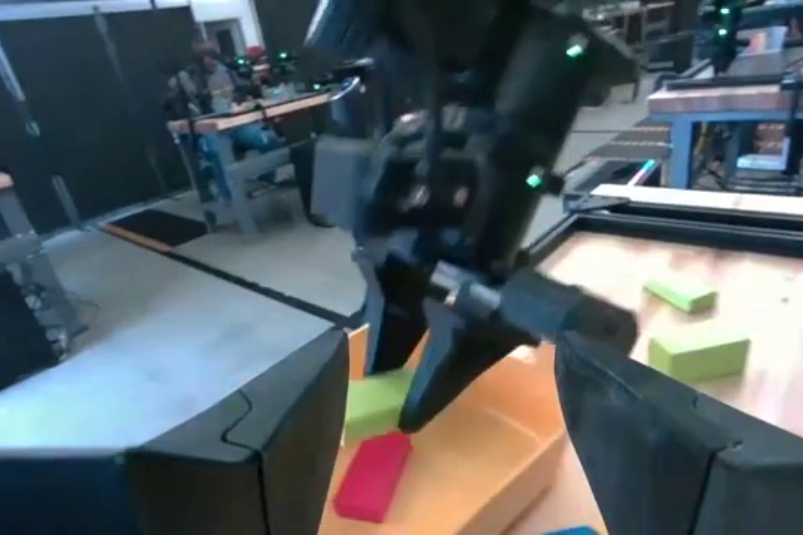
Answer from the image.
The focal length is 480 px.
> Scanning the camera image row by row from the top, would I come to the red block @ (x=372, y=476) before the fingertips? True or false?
False.
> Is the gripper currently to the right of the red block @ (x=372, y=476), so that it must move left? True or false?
true
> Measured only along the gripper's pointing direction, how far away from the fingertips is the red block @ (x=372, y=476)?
Roughly 0.141 metres ahead of the tips.
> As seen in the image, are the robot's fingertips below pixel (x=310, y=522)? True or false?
False.
